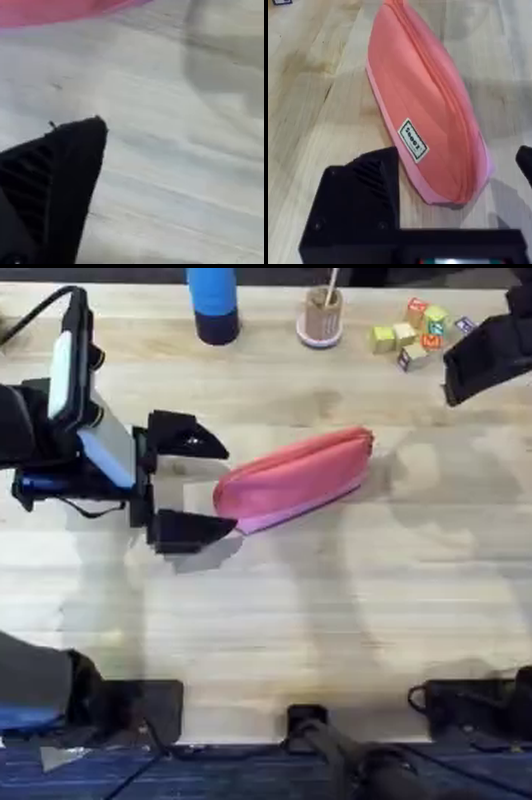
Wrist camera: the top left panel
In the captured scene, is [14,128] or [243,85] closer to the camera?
[243,85]

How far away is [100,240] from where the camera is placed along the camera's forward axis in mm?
505

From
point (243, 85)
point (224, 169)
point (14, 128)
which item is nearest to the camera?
point (243, 85)

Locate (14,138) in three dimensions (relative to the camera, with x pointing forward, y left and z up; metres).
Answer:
(0.484, 0.115, -0.005)

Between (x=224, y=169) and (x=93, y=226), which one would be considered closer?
(x=224, y=169)

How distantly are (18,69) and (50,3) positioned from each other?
135 millimetres

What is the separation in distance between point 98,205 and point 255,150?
6.81 inches

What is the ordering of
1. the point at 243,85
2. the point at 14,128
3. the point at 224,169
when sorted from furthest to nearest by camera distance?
the point at 14,128, the point at 224,169, the point at 243,85

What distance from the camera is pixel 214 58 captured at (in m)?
0.405

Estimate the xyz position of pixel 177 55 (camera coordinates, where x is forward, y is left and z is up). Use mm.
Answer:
(413, -41, 70)

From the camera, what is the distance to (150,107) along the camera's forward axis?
43.7 cm

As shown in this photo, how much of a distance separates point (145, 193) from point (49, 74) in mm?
150

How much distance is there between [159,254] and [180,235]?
3.3cm

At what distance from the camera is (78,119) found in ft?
1.506

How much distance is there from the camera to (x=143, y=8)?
40.5 cm

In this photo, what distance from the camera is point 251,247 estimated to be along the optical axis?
465mm

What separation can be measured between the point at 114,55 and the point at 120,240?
19.8cm

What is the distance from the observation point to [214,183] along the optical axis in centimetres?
44.9

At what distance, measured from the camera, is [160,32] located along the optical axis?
0.409m

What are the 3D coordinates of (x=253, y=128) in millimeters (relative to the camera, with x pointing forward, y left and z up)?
(419, -114, 3)

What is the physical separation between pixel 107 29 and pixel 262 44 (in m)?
0.141

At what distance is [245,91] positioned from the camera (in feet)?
1.341

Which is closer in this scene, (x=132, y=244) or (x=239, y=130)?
(x=239, y=130)
